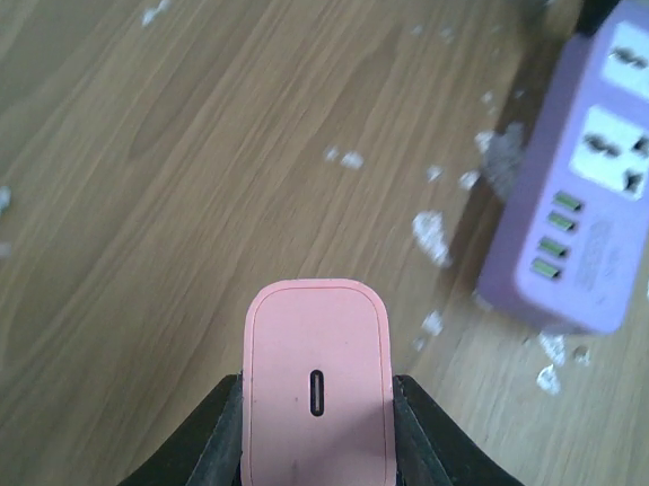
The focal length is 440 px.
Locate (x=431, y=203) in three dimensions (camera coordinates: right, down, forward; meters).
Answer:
(0.051, -0.019, 0.211)

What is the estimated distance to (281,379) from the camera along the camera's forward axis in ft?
0.264

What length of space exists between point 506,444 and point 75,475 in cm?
17.6

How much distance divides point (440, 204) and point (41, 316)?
18.2cm

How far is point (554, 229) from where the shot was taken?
0.181 metres

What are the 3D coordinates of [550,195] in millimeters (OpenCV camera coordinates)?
(94, -20, 185)

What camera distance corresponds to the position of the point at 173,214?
0.641ft

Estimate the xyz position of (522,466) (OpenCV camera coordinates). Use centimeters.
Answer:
(8.4, 9.5, 18.8)

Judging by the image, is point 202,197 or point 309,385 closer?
point 309,385

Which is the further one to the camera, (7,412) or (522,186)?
(522,186)

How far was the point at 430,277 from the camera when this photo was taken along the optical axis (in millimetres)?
203

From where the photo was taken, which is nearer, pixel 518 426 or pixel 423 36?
pixel 518 426

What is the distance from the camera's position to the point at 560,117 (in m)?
0.201

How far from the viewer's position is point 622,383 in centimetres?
20.2

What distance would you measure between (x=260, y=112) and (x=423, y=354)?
0.135 metres

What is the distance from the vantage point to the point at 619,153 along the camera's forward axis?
19.3 centimetres

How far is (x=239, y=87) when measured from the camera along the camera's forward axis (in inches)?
8.39

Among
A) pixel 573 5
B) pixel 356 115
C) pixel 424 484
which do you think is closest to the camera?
pixel 424 484

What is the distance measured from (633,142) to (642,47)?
0.051 m

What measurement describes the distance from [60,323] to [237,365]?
0.075 m

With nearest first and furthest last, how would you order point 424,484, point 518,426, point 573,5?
point 424,484, point 518,426, point 573,5

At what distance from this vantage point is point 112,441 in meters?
0.172

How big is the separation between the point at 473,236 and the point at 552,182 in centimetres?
4.1
